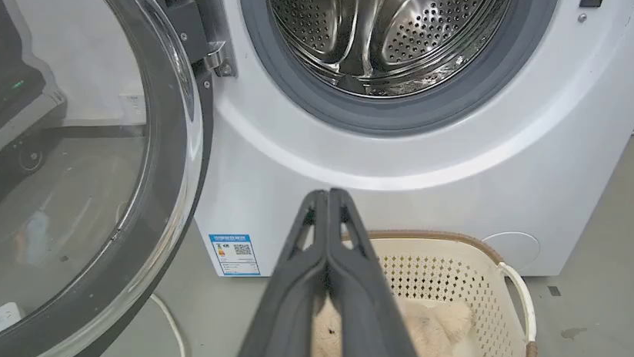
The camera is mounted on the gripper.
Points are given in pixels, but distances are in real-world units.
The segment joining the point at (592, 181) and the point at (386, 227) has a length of 29.6 cm.
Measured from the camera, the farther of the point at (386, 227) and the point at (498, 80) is the point at (386, 227).
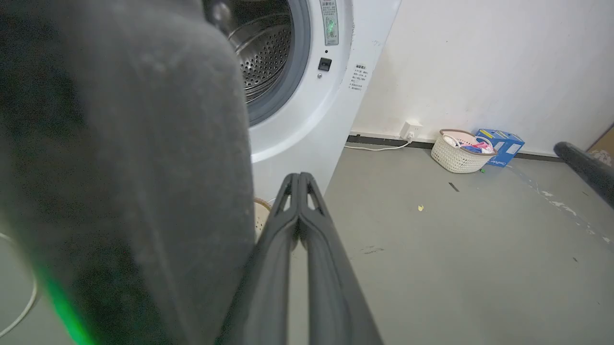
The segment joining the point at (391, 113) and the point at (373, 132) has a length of 12.8 cm.
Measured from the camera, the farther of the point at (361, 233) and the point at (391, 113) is the point at (391, 113).
